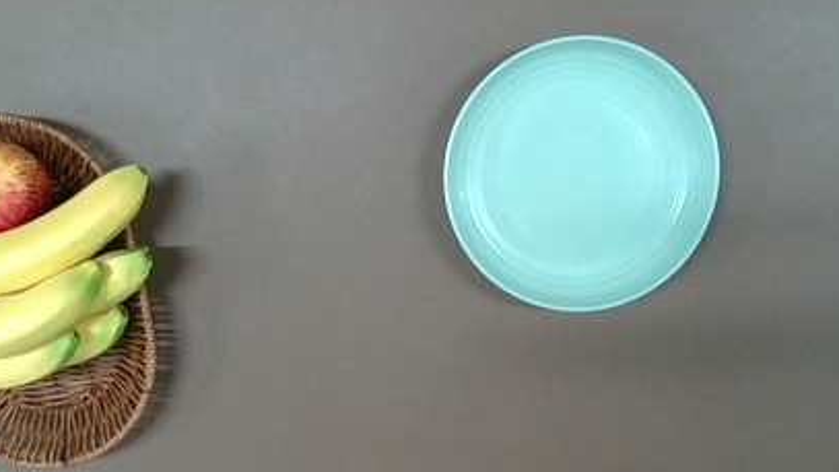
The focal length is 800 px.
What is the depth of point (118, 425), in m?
0.635
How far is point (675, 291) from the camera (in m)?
0.614
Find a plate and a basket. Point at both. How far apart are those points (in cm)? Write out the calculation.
Plate: at (580, 151), depth: about 59.5 cm
Basket: at (62, 419), depth: about 65.1 cm
Difference across the image: about 46.1 cm
Depth difference = 65.1 - 59.5 = 5.6 cm
Distance = sqrt(difference across the image^2 + depth difference^2) = sqrt(46.1^2 + 5.6^2) = 46.4 cm
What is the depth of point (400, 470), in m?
0.656
